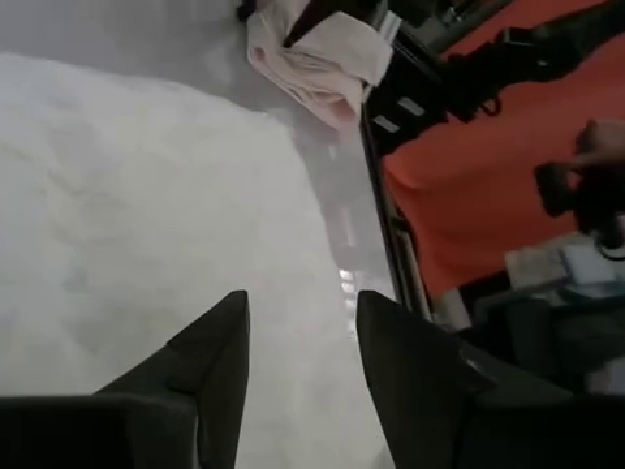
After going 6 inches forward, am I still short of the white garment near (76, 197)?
no
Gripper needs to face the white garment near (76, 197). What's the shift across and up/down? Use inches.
left 3.6 inches, then up 0.4 inches
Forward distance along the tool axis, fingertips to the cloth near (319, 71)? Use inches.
about 10.2 inches
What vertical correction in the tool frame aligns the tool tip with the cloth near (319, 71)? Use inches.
up 2.6 inches
